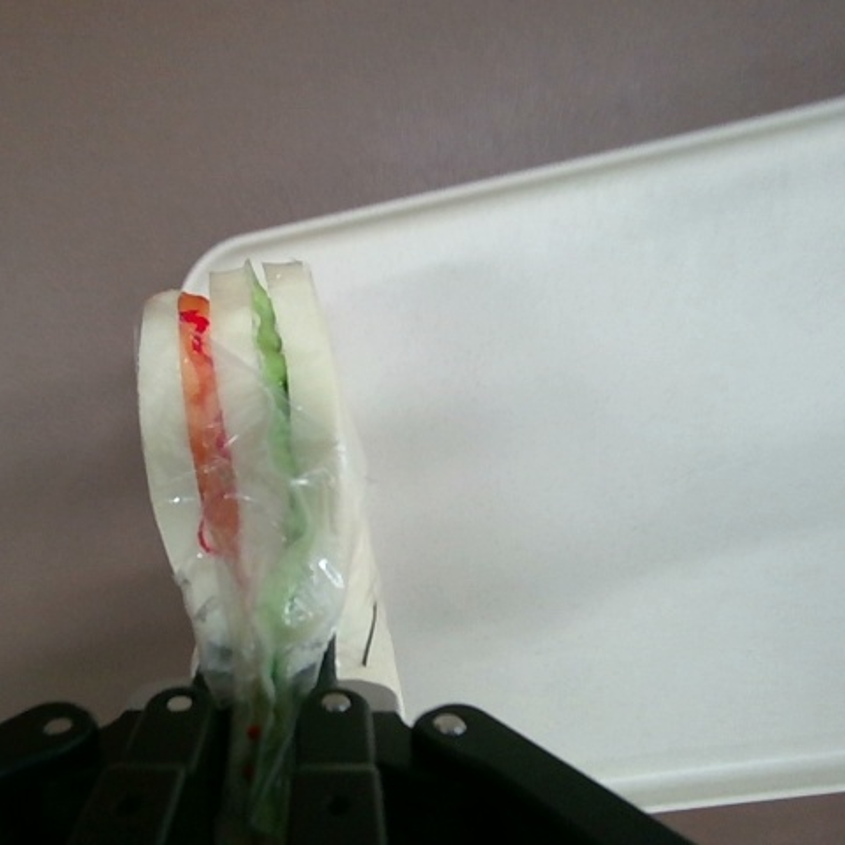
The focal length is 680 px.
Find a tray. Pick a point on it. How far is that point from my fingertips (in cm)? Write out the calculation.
Where the fingertips would meet: pixel (278, 650), depth: about 16.3 cm
Tray: pixel (615, 360), depth: about 26.1 cm
Ahead = object depth - fingertip depth = 26.1 - 16.3 = 9.8 cm
Right of the fingertips: about 12.2 cm
Down from the fingertips: about -8.0 cm
Total distance = sqrt(ahead^2 + right^2 + down^2) = sqrt(9.8^2 + 12.2^2 + (-8.0)^2) = 17.6 cm
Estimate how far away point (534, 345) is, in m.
0.26
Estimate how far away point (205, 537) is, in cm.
13.1
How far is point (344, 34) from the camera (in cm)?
24.9
